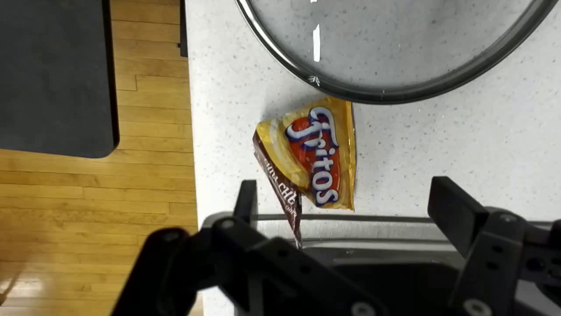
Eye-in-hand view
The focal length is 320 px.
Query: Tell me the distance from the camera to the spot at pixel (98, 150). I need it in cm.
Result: 33.3 centimeters.
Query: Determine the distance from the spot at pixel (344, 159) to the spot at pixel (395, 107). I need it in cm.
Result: 6.9 centimeters.
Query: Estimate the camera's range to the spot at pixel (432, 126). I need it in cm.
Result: 31.2 centimeters.
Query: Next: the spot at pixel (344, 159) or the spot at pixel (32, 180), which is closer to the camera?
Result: The spot at pixel (344, 159).
